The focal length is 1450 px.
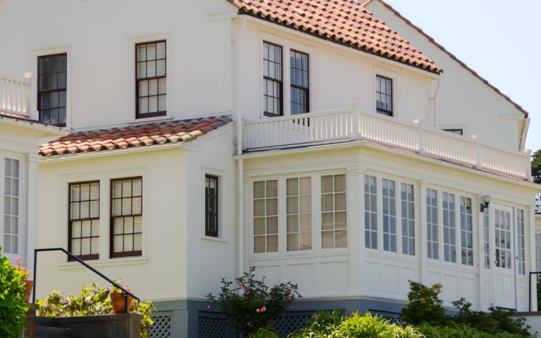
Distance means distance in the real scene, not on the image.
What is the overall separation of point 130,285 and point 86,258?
137 centimetres

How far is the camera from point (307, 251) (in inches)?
1204

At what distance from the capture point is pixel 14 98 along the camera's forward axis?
2565 cm

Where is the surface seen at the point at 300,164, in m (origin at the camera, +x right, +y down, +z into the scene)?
(0.65, -0.09, 30.75)

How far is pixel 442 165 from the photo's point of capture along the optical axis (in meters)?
32.4

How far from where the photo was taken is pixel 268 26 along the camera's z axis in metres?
32.9

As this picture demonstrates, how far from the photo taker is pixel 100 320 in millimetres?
22704

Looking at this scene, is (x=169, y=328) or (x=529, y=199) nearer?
(x=169, y=328)

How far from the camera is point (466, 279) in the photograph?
33.3 metres

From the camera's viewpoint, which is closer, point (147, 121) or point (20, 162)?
point (20, 162)

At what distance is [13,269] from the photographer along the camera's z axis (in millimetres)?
20811

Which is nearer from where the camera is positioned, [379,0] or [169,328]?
[169,328]

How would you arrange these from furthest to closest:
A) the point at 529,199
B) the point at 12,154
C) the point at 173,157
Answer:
the point at 529,199
the point at 173,157
the point at 12,154

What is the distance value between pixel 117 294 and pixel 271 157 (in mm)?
8339

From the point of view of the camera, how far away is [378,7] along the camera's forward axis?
45.9m

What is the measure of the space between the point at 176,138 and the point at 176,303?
11.2 ft

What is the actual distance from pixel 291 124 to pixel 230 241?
9.34ft

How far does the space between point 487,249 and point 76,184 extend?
9830 millimetres

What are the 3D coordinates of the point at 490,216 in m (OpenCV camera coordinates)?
(5.23, 1.14, 34.32)

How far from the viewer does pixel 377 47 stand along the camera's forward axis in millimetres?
36446

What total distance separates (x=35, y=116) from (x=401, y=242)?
9.11 metres

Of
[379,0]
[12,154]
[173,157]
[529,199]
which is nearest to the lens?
[12,154]

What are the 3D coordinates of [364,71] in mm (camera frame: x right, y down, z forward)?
(2356, -2444, 36280)
